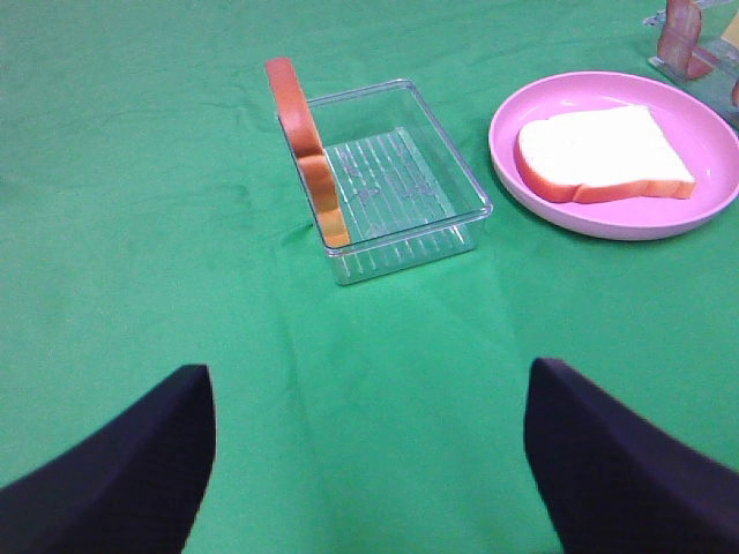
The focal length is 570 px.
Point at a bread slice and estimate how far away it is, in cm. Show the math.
Position in the image: (609, 155)
Edges: (515, 158), (673, 150)
Span in the image = sqrt((673 - 515)^2 + (158 - 150)^2) = 158 px
Real span: about 13.2 cm
Distance = focal length * real span / span in the image = 570 * 13.2 / 158 = 47.6 cm
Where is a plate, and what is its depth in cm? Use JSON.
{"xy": [701, 137], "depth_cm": 51.8}
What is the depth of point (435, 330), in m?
0.416
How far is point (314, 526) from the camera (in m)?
0.334
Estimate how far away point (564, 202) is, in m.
0.487
